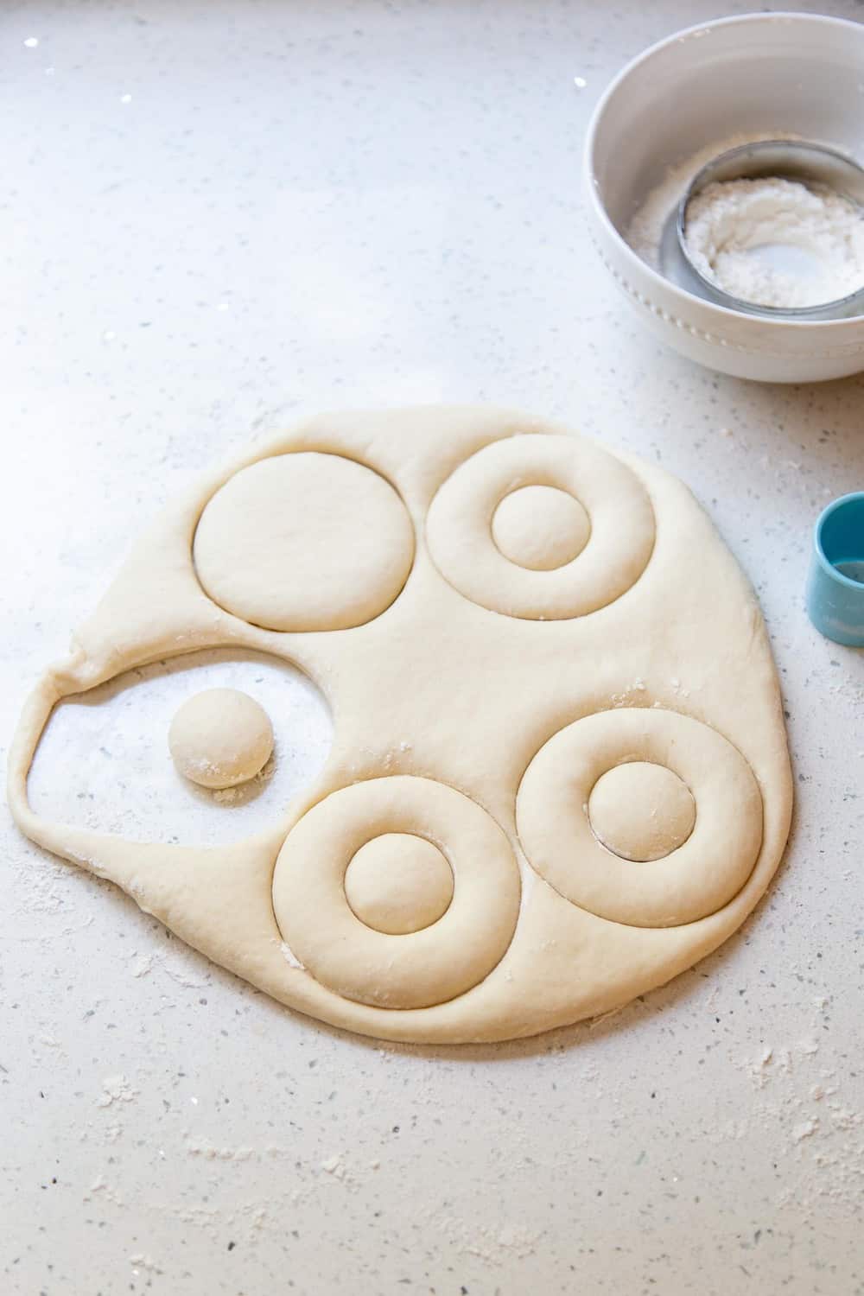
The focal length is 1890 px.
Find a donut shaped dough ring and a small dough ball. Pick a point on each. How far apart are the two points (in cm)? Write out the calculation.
Donut shaped dough ring: pixel (383, 951), depth: about 60.8 cm
Small dough ball: pixel (641, 810), depth: about 62.4 cm
Gap in the image plane: about 9.6 cm
Depth gap = 62.4 - 60.8 = 1.6 cm
Distance = sqrt(gap in the image plane^2 + depth gap^2) = sqrt(9.6^2 + 1.6^2) = 9.7 cm
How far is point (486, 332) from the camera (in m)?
0.753
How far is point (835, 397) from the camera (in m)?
0.733
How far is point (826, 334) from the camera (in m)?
0.670
